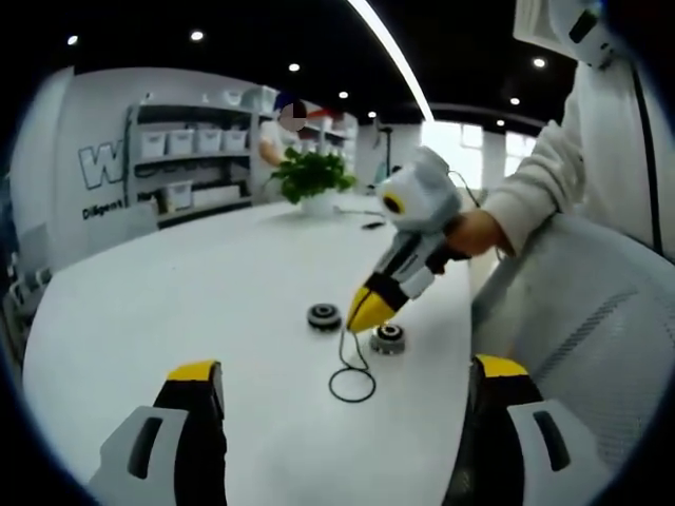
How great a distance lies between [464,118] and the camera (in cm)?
385.7

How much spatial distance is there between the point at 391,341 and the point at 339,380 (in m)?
0.07

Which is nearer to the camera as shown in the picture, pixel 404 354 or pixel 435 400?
pixel 435 400

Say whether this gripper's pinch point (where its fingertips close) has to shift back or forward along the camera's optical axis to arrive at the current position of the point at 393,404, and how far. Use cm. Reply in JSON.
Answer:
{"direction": "forward", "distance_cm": 5.2}

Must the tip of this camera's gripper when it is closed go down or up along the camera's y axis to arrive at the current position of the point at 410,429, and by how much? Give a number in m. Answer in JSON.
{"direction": "down", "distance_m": 0.083}

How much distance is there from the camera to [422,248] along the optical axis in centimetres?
21.4

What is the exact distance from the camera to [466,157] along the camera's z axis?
4.14m

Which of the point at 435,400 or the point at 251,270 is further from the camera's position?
the point at 251,270

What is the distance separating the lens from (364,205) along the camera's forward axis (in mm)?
1325

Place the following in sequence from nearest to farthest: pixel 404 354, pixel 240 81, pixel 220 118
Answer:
pixel 404 354 → pixel 220 118 → pixel 240 81

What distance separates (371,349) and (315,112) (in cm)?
449.1

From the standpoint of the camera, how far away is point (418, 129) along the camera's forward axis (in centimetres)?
447.5

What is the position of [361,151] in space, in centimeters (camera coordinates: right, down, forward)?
(43.0, -258.9, 494.9)

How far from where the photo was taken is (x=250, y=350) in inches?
8.82

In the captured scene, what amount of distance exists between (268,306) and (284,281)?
0.08 m

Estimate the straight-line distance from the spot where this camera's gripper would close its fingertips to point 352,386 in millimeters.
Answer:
96

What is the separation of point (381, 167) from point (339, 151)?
7.792 feet

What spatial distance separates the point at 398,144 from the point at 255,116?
12.271ft

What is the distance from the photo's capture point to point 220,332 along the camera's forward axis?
9.68 inches

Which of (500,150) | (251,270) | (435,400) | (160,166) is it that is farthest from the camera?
(500,150)

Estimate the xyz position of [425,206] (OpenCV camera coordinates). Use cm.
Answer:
(7.7, -4.9, 19.6)

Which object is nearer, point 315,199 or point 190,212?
point 315,199

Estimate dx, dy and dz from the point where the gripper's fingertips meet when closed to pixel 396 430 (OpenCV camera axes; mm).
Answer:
(40, 83, 25)

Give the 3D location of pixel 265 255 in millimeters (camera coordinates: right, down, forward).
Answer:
(-185, -8, 509)

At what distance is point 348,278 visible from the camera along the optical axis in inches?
16.05

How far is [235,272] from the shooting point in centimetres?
41.6

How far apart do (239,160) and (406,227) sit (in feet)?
9.54
